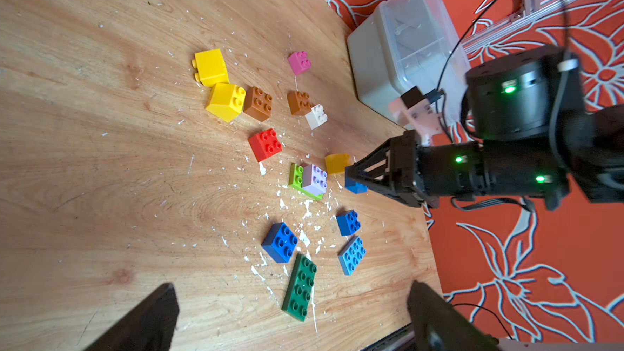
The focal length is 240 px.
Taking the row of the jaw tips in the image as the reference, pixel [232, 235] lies above it.
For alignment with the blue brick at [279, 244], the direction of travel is left.
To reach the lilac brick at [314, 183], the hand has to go right.
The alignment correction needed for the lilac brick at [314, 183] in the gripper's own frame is 3 cm to the right and 9 cm down.
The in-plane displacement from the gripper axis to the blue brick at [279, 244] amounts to 1 cm to the left and 11 cm down.
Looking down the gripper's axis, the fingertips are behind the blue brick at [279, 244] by 14 cm.
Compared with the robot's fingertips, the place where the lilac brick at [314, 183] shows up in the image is higher.
